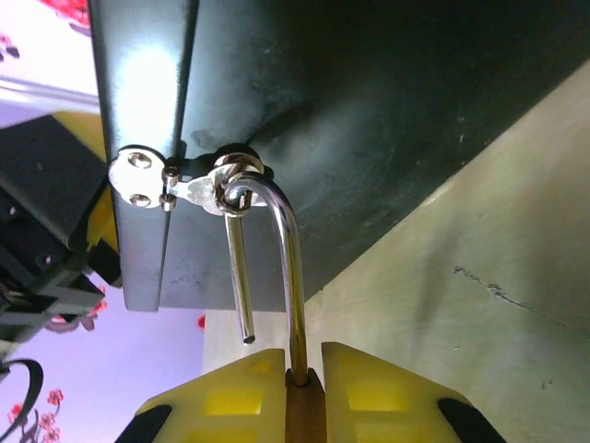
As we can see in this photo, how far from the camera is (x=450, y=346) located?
0.091 meters

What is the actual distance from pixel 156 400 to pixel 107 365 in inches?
24.16

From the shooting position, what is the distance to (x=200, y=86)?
0.214 feet

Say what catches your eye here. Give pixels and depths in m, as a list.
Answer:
- small metal hasp [175, 188]: 0.088 m
- silver shackle [277, 199]: 0.074 m
- painted tin box [369, 112]: 0.074 m
- padlock [295, 314]: 0.083 m

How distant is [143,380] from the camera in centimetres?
58.3

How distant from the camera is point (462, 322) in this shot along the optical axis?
0.290 feet

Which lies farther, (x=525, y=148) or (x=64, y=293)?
(x=64, y=293)

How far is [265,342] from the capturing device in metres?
0.244

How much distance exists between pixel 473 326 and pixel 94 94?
813 mm

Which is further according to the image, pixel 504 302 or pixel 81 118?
pixel 81 118

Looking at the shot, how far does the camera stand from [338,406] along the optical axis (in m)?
0.062

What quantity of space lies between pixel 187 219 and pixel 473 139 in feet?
0.256

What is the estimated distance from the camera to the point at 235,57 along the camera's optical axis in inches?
2.39

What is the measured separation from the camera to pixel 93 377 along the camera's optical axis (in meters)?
0.561

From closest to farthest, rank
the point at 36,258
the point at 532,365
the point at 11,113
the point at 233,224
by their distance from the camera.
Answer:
1. the point at 532,365
2. the point at 233,224
3. the point at 36,258
4. the point at 11,113

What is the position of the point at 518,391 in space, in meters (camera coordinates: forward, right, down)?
(0.073, 0.045, 0.035)

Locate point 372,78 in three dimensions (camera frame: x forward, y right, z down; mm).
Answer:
(66, 14, -27)
